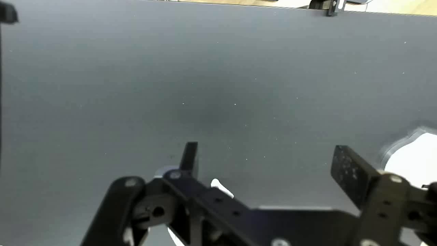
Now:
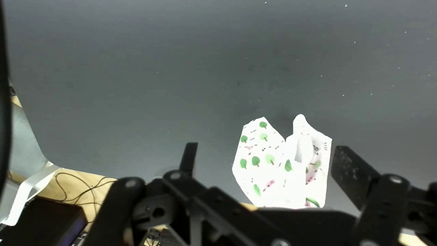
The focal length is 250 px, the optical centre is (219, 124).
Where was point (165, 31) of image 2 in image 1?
[109, 125]
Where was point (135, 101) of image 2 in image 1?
[85, 178]
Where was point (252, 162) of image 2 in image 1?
hidden
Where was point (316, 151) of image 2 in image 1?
hidden
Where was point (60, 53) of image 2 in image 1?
[15, 145]
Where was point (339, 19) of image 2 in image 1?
[233, 112]
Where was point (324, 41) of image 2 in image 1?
[226, 125]
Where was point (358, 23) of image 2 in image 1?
[245, 114]
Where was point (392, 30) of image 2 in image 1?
[266, 117]
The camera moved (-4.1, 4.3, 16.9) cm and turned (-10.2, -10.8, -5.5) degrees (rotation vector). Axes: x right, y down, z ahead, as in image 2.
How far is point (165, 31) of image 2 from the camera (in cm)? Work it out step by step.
Same point in image 1: (109, 125)
Lens distortion: small
Without the rotation = (109, 125) rotated by (10.2, 10.8, 5.5) degrees = (163, 73)
Shift in y = 73 - 31 = 42 px
Pixels from centre = 73 - 124 = -51 px
Depth = (focal length × move down - pixels from centre × move ahead) / shift = (250 × 4.3 - (-51) × 16.9) / 42 = (1075 - (-861.9)) / 42 = 1936.9 / 42 = 46.1 cm
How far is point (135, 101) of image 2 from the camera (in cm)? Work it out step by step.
Same point in image 1: (85, 178)
Lens distortion: small
Without the rotation = (85, 178) rotated by (10.2, 10.8, 5.5) degrees = (140, 121)
Shift in y = 121 - 101 = 20 px
Pixels from centre = 121 - 124 = -3 px
Depth = (focal length × move down - pixels from centre × move ahead) / shift = (250 × 4.3 - (-3) × 16.9) / 20 = (1075 - (-50.7)) / 20 = 1125.7 / 20 = 56.3 cm
